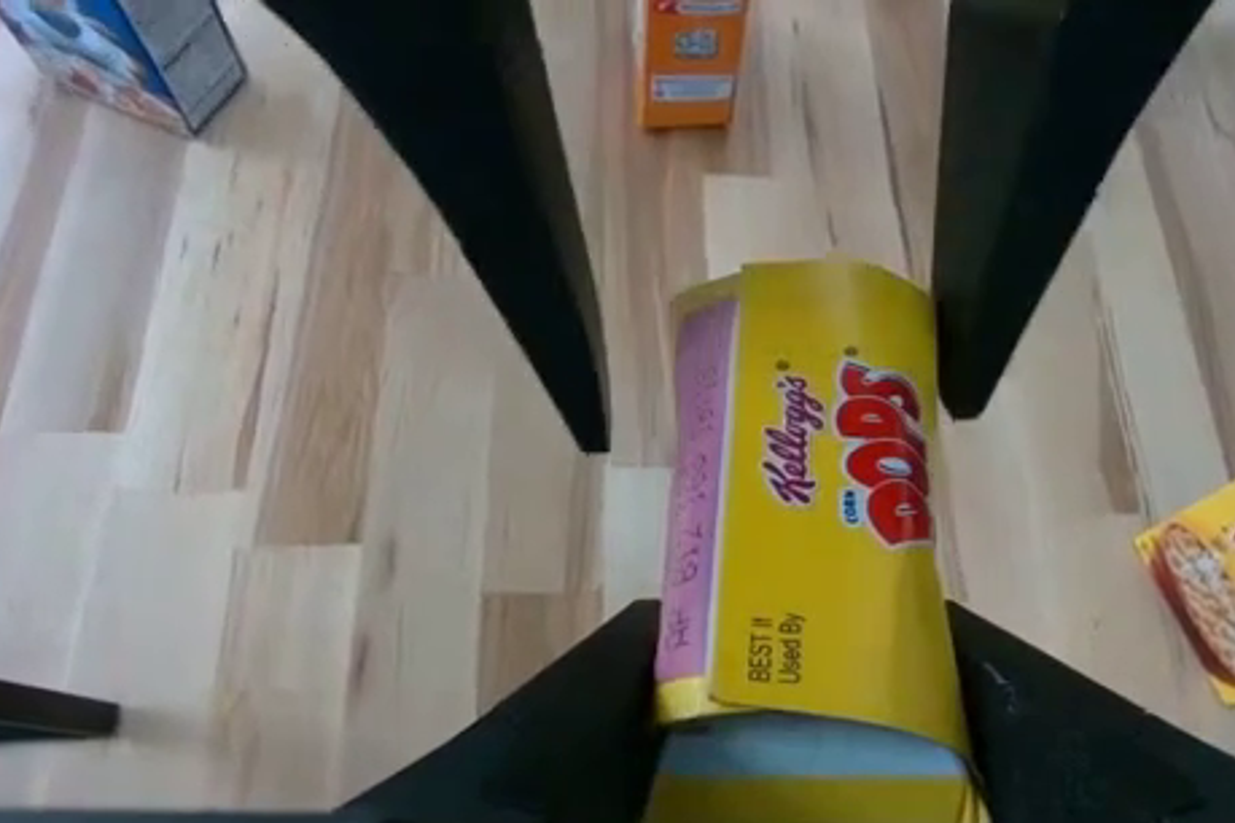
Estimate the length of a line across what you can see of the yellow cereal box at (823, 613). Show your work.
Real span ≈ 2.8 cm
Edge pixels: (663, 613), (945, 613)
Span in pixels = 945 − 663 = 282 px
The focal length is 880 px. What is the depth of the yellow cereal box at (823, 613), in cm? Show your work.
Depth = focal length × real span ÷ span in pixels = 880 × 2.8 ÷ 282 = 8.7 cm
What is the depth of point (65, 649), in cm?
29.6
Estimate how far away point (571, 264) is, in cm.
10.7
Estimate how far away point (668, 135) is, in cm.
40.6
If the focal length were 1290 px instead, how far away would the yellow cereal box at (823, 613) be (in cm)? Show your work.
Depth = focal length × real span ÷ span in pixels = 1290 × 2.8 ÷ 282 = 12.8 cm
